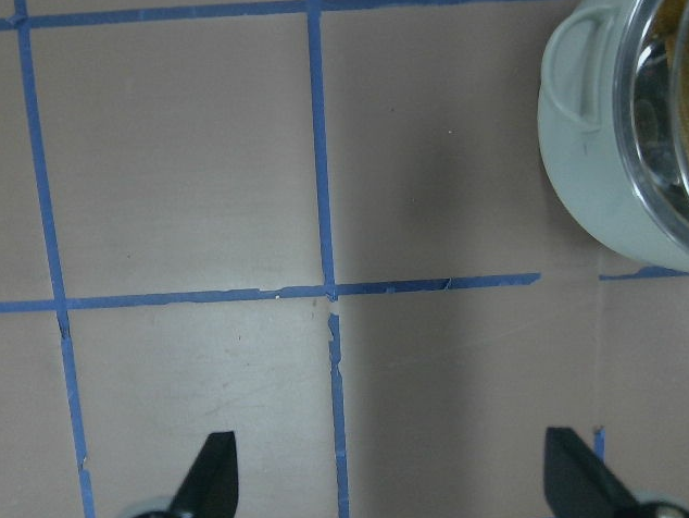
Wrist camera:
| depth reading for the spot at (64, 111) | 418 mm |
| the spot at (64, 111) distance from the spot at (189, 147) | 107 mm |
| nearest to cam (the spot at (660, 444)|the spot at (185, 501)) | the spot at (185, 501) |
